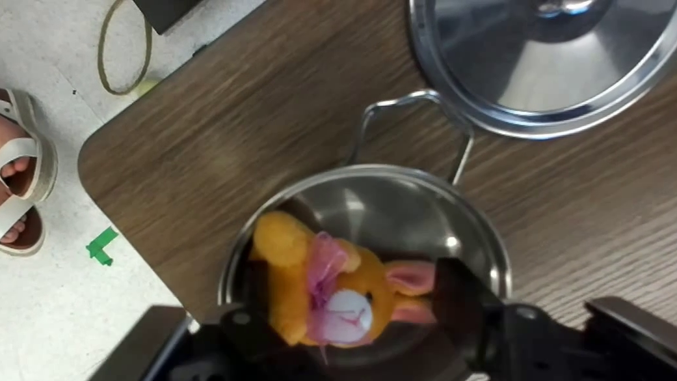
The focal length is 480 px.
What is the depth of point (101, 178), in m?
0.176
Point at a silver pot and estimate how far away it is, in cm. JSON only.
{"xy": [400, 202], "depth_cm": 16.3}
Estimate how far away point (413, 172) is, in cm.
15.6
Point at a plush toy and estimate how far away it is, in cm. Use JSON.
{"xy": [372, 276], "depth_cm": 15.3}
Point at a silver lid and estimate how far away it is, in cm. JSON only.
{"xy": [544, 71], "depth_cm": 15.4}
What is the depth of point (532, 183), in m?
0.172
